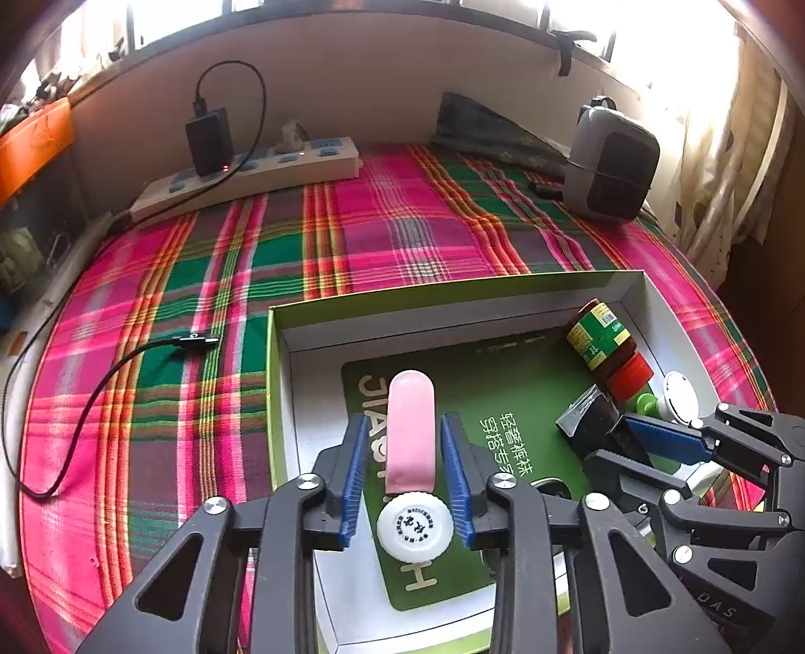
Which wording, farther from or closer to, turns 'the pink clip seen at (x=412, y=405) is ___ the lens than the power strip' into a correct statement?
closer to
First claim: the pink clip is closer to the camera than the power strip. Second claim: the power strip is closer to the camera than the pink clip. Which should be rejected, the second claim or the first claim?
the second claim
